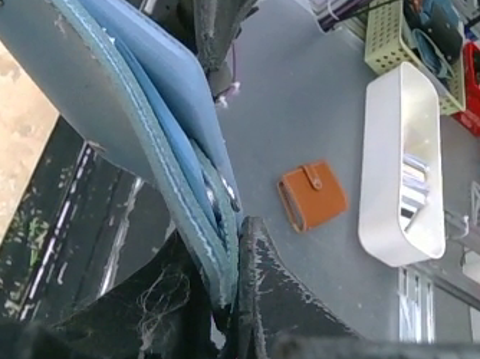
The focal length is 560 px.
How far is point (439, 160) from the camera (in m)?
0.89
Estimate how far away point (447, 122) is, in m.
3.10
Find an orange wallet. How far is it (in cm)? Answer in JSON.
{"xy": [312, 194], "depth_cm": 74.5}
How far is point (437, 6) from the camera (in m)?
1.10
